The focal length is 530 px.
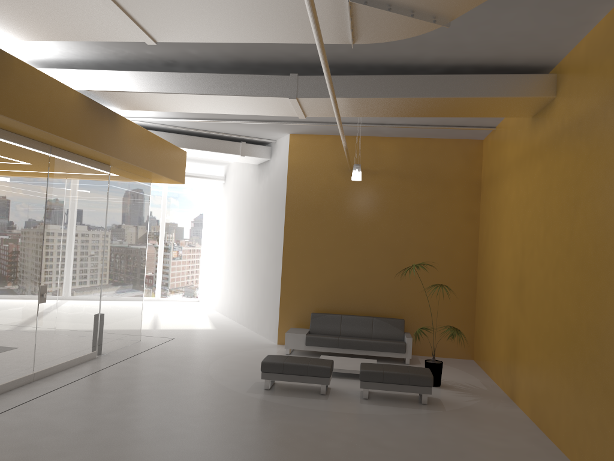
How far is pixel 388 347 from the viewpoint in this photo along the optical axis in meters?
9.92

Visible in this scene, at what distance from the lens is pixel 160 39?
548 cm

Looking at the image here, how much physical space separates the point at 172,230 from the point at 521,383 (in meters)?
13.5

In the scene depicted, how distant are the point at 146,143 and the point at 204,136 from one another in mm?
2949

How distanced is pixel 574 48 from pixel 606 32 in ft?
2.79

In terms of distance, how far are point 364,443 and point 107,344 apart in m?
5.55

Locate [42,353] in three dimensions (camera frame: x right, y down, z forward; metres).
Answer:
(-3.75, 1.75, 7.53)

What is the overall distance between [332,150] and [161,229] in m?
8.97

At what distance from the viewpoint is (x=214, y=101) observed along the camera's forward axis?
24.3 ft

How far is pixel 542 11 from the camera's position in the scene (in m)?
5.24

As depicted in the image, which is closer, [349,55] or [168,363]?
[349,55]

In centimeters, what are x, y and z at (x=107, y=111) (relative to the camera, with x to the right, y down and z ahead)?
(-300, -178, 799)

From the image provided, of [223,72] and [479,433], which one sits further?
[223,72]

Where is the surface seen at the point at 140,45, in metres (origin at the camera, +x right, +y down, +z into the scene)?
(-2.12, -2.35, 6.78)

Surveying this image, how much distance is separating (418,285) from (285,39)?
6.91 metres

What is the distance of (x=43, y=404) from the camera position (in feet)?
21.0

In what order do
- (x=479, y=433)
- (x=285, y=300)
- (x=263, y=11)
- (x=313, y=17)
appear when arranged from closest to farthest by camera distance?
(x=313, y=17) < (x=263, y=11) < (x=479, y=433) < (x=285, y=300)

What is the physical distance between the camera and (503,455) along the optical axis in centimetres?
556

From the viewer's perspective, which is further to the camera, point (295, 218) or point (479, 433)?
point (295, 218)

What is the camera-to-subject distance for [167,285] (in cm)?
1827

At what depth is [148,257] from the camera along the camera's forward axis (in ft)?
59.2

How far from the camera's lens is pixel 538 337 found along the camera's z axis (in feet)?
22.3

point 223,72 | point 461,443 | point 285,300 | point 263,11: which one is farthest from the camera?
point 285,300
